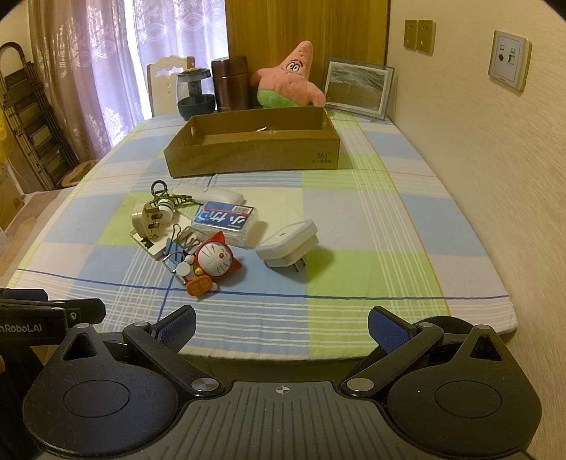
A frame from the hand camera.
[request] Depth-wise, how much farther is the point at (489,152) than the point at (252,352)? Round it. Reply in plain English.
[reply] Roughly 5 cm.
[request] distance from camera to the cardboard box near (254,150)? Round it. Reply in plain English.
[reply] 46 cm or so.
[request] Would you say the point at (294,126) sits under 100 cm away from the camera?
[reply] Yes.
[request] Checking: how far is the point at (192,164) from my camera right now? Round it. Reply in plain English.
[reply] 48 cm or so.
